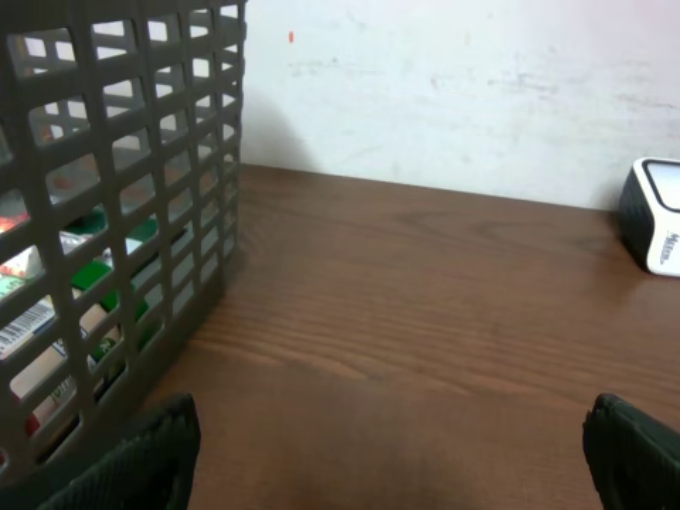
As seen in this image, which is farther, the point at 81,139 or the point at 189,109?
the point at 189,109

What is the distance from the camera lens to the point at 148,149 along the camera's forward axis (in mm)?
261

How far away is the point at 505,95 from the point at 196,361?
0.45 m

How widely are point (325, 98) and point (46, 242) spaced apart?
45.7 centimetres

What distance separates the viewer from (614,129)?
52.4 cm

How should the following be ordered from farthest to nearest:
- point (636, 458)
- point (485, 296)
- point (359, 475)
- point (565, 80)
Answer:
point (565, 80), point (485, 296), point (359, 475), point (636, 458)

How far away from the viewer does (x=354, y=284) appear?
41.9cm

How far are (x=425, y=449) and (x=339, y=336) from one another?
0.11 metres

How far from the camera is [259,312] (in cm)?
38.3

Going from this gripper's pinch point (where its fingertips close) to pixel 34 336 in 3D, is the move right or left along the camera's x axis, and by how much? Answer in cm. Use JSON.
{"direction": "left", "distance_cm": 12.8}

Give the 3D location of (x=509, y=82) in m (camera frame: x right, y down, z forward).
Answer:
(0.201, -0.205, 0.527)

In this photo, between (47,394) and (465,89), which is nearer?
(47,394)

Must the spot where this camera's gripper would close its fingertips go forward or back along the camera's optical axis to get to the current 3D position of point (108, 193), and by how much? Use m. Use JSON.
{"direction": "forward", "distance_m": 0.118}

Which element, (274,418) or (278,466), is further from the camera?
(274,418)

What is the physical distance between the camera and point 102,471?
72 millimetres

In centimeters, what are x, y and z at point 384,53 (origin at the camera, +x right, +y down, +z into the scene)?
(5.4, -24.0, 54.4)

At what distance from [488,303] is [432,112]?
0.28 metres

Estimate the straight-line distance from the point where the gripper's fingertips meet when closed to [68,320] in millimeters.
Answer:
167

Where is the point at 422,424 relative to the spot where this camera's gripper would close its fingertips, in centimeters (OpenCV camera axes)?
(4.4, 7.5, 19.6)

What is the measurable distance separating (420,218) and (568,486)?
33.3 cm

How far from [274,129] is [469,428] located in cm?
47.0

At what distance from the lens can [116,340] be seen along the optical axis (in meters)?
0.26

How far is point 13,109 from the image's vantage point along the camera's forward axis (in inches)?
6.19

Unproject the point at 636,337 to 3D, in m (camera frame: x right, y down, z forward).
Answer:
(0.249, 0.070, 0.360)

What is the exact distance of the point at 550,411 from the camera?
297mm

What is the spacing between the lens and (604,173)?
0.55 m

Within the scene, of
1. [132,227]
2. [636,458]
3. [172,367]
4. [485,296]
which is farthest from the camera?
[485,296]
